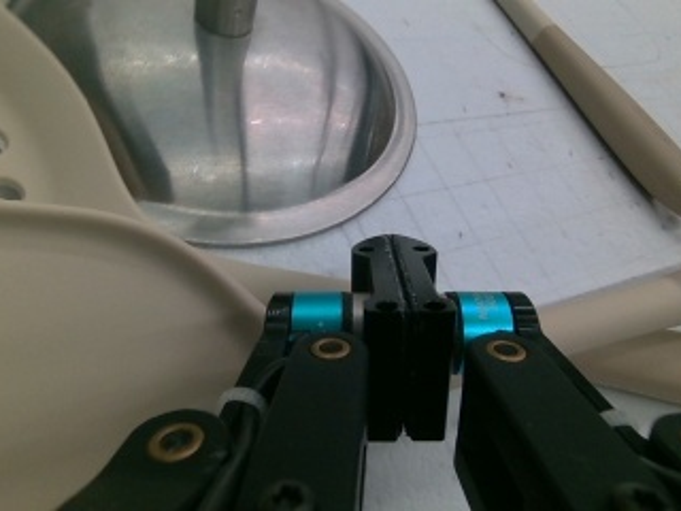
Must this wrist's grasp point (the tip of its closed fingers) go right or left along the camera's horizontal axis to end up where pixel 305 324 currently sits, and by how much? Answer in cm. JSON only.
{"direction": "left", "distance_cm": 1.7}

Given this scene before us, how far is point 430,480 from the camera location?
114 mm

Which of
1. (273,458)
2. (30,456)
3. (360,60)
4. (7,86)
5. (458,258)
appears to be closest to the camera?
(273,458)

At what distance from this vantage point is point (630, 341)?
0.453ft

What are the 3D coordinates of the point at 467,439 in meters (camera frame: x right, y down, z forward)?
(0.020, 0.029, 0.073)

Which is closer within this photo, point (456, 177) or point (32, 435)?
point (32, 435)

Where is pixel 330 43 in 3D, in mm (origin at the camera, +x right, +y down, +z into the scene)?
(-4, -86, 187)

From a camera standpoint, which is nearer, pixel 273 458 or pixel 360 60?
pixel 273 458

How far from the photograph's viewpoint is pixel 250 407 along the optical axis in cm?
6.4

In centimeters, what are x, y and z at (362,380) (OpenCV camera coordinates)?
(0.3, 1.7, 6.4)

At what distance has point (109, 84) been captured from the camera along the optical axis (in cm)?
14.2

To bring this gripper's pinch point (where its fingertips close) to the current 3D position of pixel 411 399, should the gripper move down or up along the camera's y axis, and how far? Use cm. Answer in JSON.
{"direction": "down", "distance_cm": 1.8}

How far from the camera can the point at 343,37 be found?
0.19 metres

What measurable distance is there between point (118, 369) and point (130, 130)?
0.08 m

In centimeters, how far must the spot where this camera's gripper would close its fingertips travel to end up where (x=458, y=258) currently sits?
4.9

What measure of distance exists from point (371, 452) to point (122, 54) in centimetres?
14.2

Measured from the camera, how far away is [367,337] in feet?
0.26

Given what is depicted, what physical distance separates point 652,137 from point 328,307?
0.609ft

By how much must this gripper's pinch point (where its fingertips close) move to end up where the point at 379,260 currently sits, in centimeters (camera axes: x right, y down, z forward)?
(-0.3, -0.6, -1.8)

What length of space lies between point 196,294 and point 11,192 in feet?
0.17

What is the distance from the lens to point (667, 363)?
13.7 centimetres

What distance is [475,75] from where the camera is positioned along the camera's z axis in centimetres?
21.1

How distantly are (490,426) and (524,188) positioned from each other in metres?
0.14

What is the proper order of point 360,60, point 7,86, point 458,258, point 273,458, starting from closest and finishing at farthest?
point 273,458 < point 7,86 < point 458,258 < point 360,60

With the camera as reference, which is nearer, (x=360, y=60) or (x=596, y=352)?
(x=596, y=352)

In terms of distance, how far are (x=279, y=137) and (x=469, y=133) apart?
0.264 ft

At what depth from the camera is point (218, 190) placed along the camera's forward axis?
136 mm
